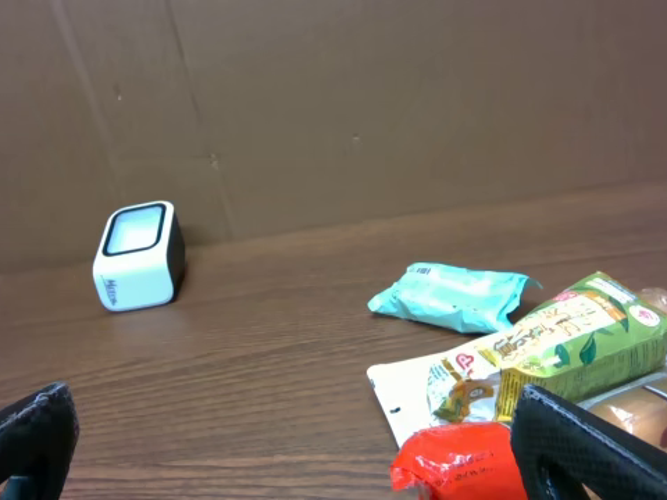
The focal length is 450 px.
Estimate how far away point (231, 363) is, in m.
0.406
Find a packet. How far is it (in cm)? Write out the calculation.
Location: (460, 299)
Endpoints: (385, 290), (516, 306)
Size in pixels = sqrt((516 - 385)^2 + (306 - 290)^2) = 132 px
Real size ≈ 11.2 cm
Depth = focal length * real size / size in pixels = 450 * 11.2 / 132 = 38.2 cm
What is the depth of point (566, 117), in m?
0.538
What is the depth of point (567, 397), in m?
0.236
